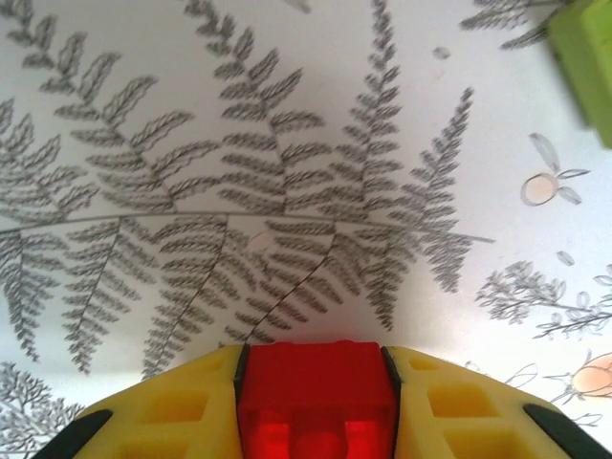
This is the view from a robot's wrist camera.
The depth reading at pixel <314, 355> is 8.8 cm.
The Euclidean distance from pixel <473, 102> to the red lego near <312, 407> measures 7.3 cm.
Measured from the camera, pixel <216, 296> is 9.3 cm away.
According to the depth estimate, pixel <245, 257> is 9.0 cm from the camera.
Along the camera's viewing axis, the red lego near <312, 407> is 7.3 cm out.
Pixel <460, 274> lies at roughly 9.6 cm from the camera.
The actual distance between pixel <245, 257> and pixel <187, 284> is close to 1.6 cm.
